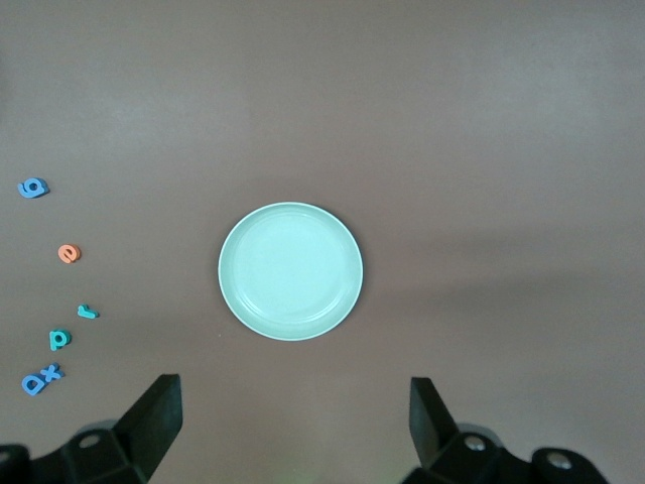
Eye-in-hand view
- depth at point 604,107: 51 cm
- depth reading for point 328,364: 59 cm
- depth reading for point 147,35: 50 cm
- point 83,140 distance from lens: 52 cm
- point 37,300 camera range: 57 cm
- point 147,35 → point 604,107 length: 61 cm
- lens-to-point 150,231 distance: 55 cm
- point 66,91 depth from viewpoint: 51 cm
